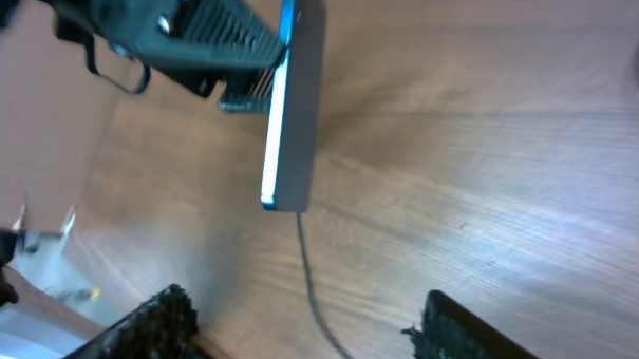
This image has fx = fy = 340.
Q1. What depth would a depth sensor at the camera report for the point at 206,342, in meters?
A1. 0.56

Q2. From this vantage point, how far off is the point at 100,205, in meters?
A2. 0.82

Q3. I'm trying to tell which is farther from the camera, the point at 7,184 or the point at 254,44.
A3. point at 7,184

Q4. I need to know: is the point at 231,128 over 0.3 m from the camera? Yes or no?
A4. yes

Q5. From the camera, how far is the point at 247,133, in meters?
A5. 0.62

